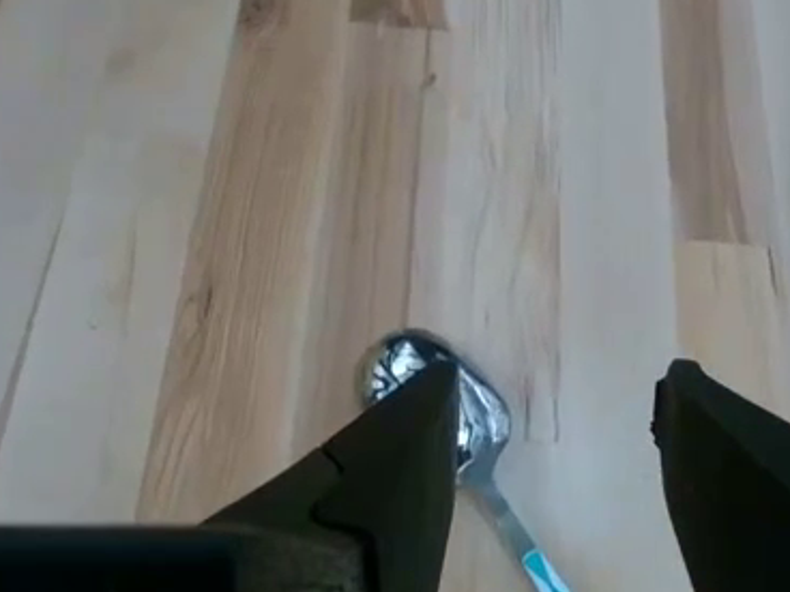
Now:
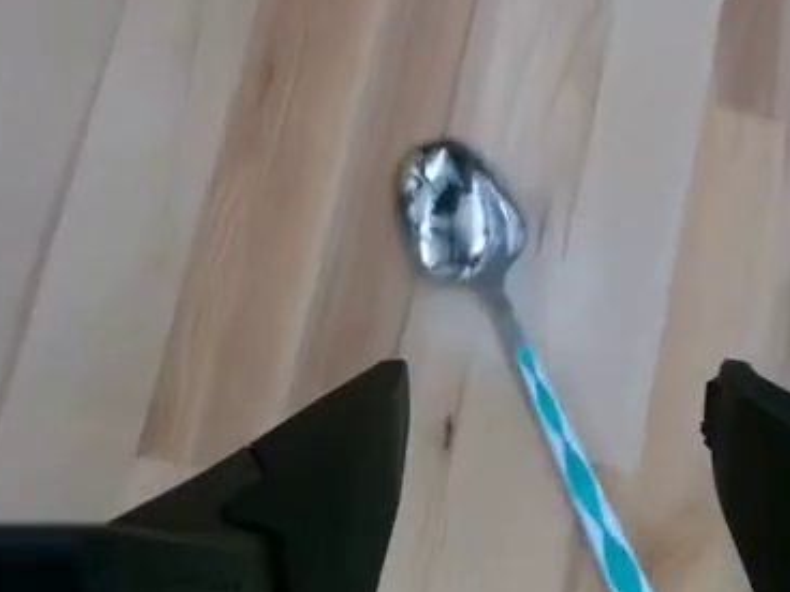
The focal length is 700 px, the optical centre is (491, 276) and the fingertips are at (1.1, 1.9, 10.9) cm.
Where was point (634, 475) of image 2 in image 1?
out of view
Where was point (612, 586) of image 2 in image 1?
out of view
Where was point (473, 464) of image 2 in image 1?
out of view
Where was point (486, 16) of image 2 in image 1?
[429, 201]
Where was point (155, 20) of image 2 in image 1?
[85, 267]
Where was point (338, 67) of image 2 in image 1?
[282, 278]
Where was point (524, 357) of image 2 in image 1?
[534, 562]
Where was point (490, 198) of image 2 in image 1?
[465, 386]
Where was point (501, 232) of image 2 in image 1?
[483, 422]
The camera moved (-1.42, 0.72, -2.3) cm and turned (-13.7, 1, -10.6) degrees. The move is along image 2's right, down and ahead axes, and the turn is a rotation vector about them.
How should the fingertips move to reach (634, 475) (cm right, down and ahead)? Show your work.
Match in image 1: out of view, so can't triangulate
Depth by eye: about 26.0 cm
Right of the camera = (x - centre x) * depth / focal length = (634 - 491) * 26.0 / 700 = 5.3 cm
Down from the camera = (y - centre y) * depth / focal length = (475 - 276) * 26.0 / 700 = 7.4 cm
From the fingertips = (right, down, depth) - fingertips = (5.3, 7.4, 26.0) - (1.1, 1.9, 10.9) = (4.2, 5.5, 15.1) cm
Would the fingertips close on that exact spot? no
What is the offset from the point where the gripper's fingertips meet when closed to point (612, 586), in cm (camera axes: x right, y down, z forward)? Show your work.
Match in image 1: out of view, so can't triangulate
Depth by eye: about 24.5 cm
Right of the camera = (x - centre x) * depth / focal length = (612 - 491) * 24.5 / 700 = 4.2 cm
Down from the camera = (y - centre y) * depth / focal length = (586 - 276) * 24.5 / 700 = 10.8 cm
From the fingertips = (right, down, depth) - fingertips = (4.2, 10.8, 24.5) - (1.1, 1.9, 10.9) = (3.1, 8.9, 13.6) cm
Would the fingertips close on that exact spot? no
